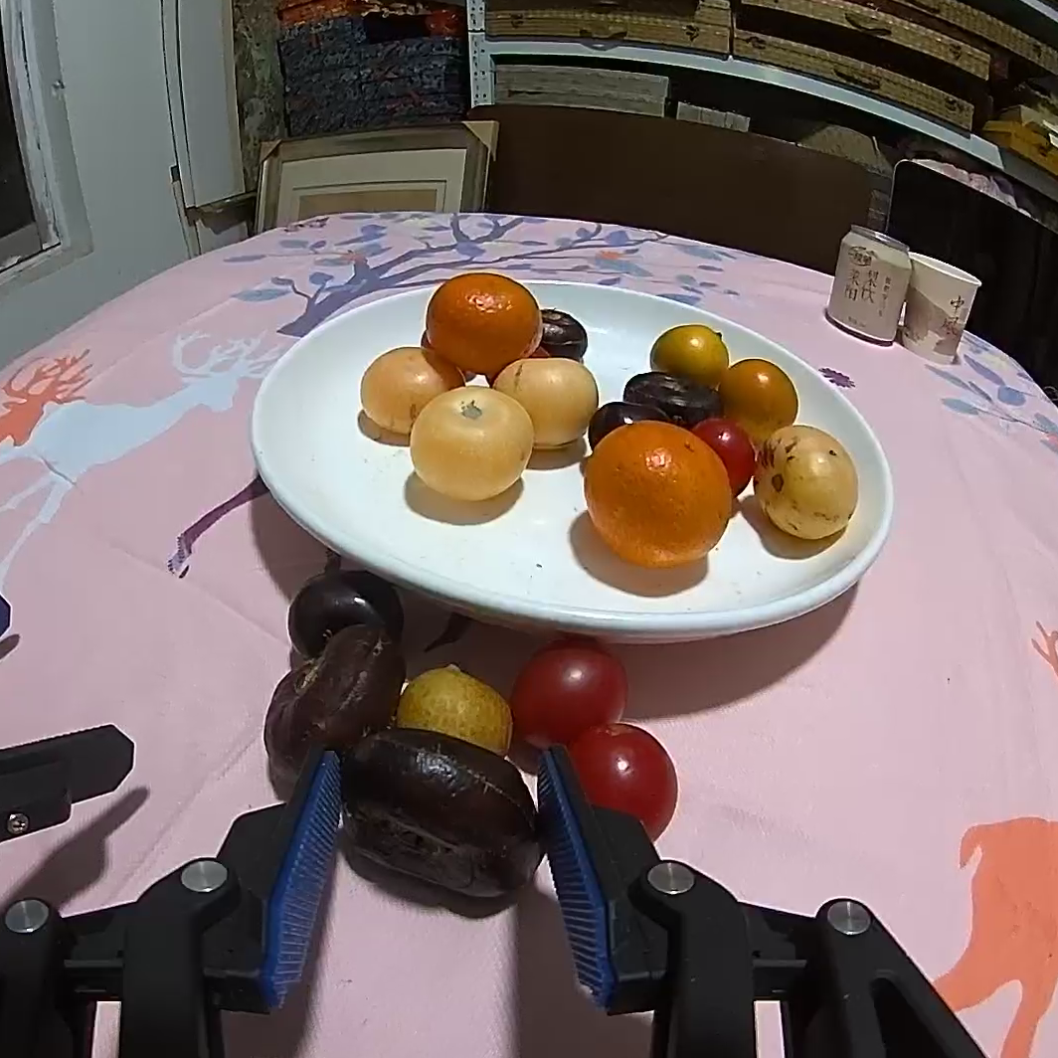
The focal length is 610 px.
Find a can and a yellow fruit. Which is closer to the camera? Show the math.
Can: pixel (875, 264), depth ≈ 33.0 cm
Yellow fruit: pixel (444, 699), depth ≈ 14.0 cm
Comparison: 14.0 < 33.0
Answer: yellow fruit
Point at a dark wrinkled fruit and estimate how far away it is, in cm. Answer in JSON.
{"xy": [434, 806], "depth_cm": 11.1}
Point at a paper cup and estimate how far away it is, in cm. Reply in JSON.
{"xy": [931, 330], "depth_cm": 34.3}
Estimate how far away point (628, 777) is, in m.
0.123
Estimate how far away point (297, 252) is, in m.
0.506
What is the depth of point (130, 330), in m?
0.382
